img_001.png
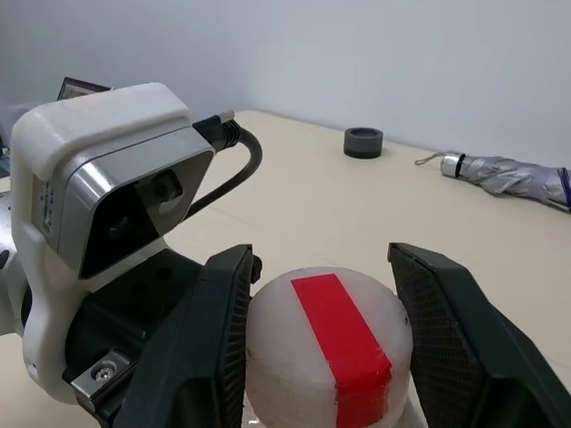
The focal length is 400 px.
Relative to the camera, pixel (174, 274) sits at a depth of 15.7 centimetres.
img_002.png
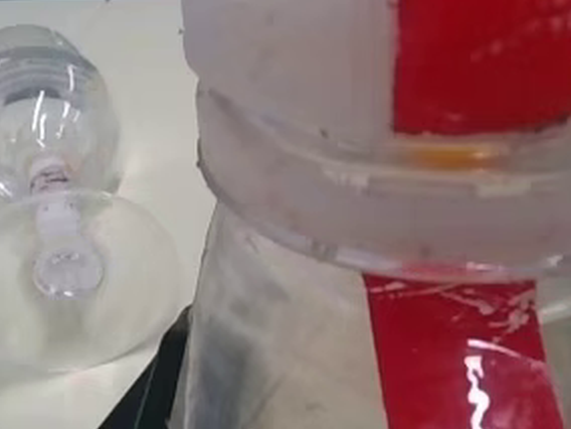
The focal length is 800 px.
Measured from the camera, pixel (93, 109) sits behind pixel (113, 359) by 7.0 centimetres.
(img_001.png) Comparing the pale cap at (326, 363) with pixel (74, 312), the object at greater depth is pixel (74, 312).
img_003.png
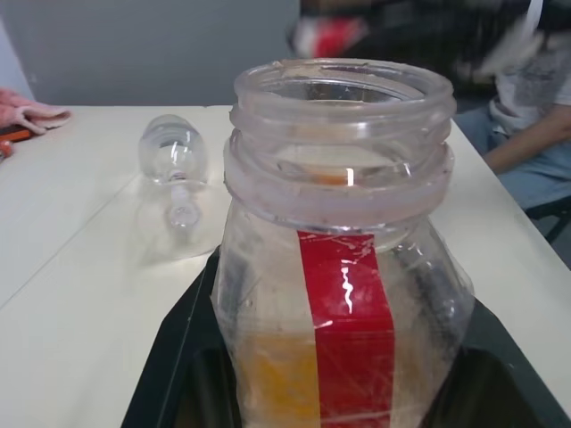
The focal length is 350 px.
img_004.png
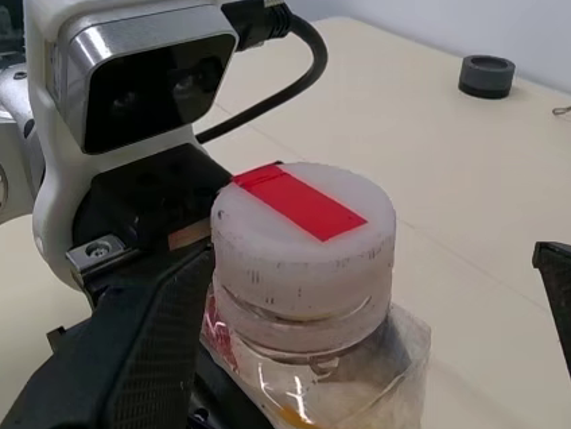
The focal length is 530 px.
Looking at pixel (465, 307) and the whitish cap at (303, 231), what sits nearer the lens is the whitish cap at (303, 231).
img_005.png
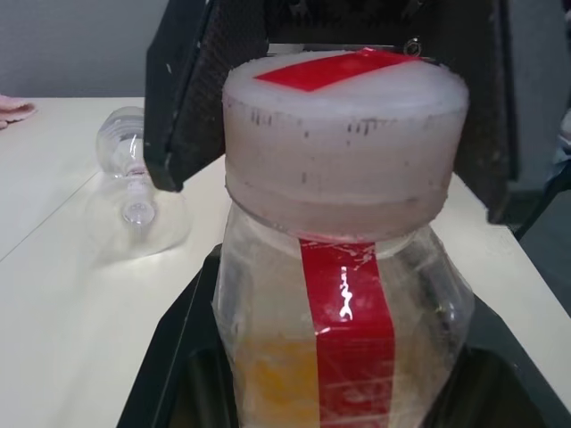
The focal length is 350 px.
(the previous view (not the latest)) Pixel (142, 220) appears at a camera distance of 16.3 centimetres.
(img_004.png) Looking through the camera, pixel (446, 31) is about 78.6 centimetres away.
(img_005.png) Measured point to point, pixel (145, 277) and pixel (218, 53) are 23.0 centimetres apart.
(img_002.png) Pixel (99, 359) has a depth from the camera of 28.3 centimetres.
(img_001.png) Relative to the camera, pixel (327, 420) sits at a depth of 7.7 centimetres.
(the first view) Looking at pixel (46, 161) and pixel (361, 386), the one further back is pixel (46, 161).
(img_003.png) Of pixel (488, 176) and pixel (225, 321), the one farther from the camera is pixel (488, 176).
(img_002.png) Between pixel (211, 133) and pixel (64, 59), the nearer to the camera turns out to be pixel (211, 133).
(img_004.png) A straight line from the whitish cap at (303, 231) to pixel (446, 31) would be 76.9 centimetres long.
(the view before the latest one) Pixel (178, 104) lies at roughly 16.2 centimetres from the camera.
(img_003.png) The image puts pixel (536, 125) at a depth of 89.5 centimetres.
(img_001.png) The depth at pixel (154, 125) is 11.4 centimetres.
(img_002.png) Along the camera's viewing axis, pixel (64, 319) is 30.2 centimetres out.
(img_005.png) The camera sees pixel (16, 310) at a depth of 23.6 centimetres.
